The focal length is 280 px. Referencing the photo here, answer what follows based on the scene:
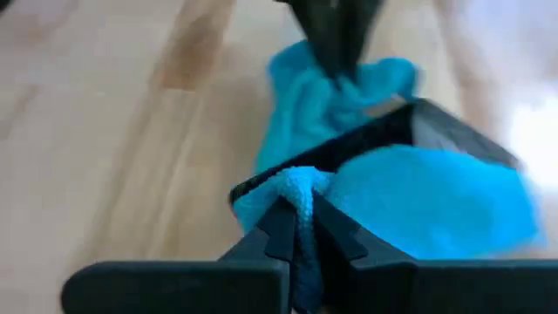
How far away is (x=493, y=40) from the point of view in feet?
0.77

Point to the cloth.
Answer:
(296, 194)

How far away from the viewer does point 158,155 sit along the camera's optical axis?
0.18 m

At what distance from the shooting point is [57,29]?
22.7cm

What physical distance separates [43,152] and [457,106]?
275 millimetres

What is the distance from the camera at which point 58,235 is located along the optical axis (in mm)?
152

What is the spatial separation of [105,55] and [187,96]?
7.9cm

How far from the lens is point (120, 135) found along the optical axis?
0.18m

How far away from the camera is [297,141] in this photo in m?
0.17

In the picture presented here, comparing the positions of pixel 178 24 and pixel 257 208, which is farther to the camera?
pixel 178 24

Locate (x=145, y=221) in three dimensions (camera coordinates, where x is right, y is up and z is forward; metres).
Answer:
(-0.073, -0.035, 0.156)

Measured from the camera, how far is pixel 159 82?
0.20 m

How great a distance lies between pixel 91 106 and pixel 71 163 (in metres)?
0.04

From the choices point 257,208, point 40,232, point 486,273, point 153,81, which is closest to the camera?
point 486,273

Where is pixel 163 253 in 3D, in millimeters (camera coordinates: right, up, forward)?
(-60, -50, 149)

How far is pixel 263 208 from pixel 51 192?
14.1 cm

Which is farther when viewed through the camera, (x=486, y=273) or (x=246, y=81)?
(x=246, y=81)

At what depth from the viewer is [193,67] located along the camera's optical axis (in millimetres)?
210
